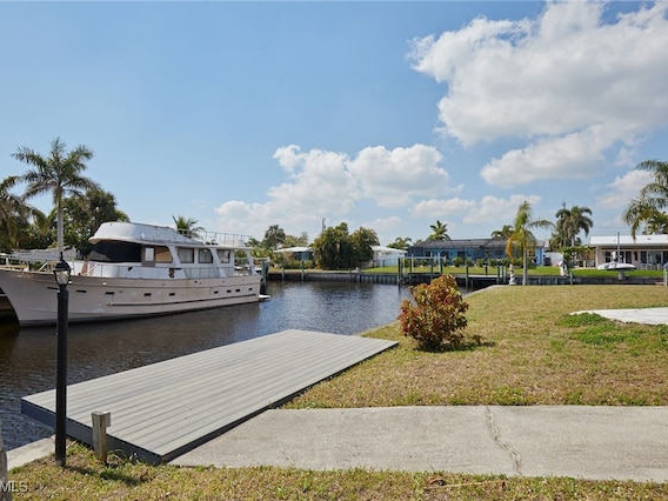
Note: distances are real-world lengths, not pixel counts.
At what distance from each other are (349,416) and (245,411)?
4.37 feet

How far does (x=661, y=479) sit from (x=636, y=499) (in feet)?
1.62

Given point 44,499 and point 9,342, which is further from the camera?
point 9,342

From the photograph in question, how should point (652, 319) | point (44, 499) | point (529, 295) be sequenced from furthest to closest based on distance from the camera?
point (529, 295)
point (652, 319)
point (44, 499)

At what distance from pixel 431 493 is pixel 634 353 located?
19.5 ft

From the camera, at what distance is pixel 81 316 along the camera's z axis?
17.0m

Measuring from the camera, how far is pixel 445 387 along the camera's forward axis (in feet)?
18.6

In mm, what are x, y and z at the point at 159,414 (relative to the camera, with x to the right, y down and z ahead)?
(-2169, 2036, 5041)

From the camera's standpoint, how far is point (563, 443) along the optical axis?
12.7 feet

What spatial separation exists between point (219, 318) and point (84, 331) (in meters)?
5.98

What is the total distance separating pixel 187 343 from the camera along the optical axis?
550 inches

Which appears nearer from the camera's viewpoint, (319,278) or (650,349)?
(650,349)

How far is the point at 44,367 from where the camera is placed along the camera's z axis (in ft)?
34.7

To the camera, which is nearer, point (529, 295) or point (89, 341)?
point (89, 341)

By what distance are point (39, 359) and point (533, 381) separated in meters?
12.5

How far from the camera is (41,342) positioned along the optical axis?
44.2 ft

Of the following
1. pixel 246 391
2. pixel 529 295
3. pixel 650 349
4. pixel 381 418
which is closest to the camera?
pixel 381 418

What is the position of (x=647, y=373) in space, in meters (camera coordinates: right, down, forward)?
(4.46, 1.75, 5.98)

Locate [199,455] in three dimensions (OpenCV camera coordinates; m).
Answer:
(-1.34, 2.04, 4.06)

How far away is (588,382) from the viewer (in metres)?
5.67

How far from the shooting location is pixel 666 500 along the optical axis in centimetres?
287

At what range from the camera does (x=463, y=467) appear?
11.4ft

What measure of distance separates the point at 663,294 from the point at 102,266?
2326cm
